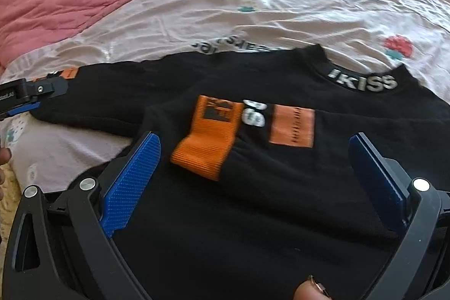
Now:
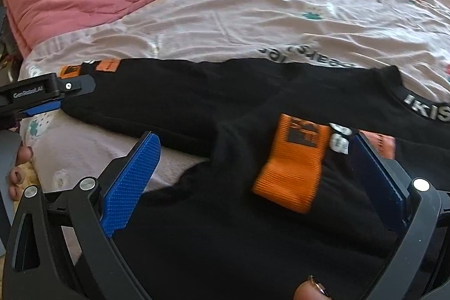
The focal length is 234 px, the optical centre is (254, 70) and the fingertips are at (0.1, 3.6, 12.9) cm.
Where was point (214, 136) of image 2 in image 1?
[142, 119]
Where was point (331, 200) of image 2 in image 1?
[241, 167]
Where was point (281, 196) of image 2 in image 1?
[194, 164]
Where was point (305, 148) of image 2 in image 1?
[219, 123]
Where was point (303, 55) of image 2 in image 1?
[232, 45]
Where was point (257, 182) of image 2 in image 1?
[174, 153]
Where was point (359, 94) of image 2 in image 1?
[280, 73]
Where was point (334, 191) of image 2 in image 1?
[242, 159]
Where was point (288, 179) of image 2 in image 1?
[201, 150]
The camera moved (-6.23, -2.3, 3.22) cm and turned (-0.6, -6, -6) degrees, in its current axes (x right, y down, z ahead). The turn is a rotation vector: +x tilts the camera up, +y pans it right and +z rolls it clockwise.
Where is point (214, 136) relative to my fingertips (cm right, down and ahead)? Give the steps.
In image 1: (142, 119)
Lens distortion: too large to triangulate
Depth ≈ 20.8 cm
Right of the camera ≈ -3.7 cm
Down from the camera ≈ 6.1 cm
Offset = (right, down, depth) − fingertips = (-3.7, 6.1, 20.8) − (0.1, 3.6, 12.9) = (-3.8, 2.5, 7.9) cm
Is that point where the fingertips would close? no
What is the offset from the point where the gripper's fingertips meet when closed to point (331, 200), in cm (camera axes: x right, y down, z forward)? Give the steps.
In image 1: (241, 167)
Lens distortion: too large to triangulate
Depth ≈ 15.5 cm
Right of the camera ≈ 6.0 cm
Down from the camera ≈ 10.1 cm
Offset = (right, down, depth) − fingertips = (6.0, 10.1, 15.5) − (0.1, 3.6, 12.9) = (5.9, 6.5, 2.6) cm
Is that point where the fingertips would close? no
